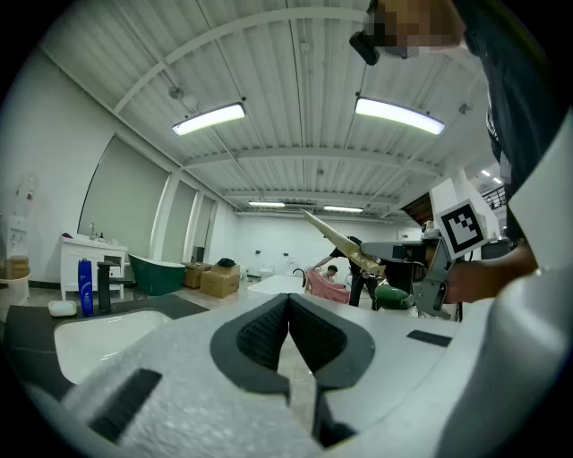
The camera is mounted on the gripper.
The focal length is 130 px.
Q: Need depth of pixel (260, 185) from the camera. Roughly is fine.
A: 386 cm
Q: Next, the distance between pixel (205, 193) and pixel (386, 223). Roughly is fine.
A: 670 cm
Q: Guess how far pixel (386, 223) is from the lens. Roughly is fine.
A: 472 cm
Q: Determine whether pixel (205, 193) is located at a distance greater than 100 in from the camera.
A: yes
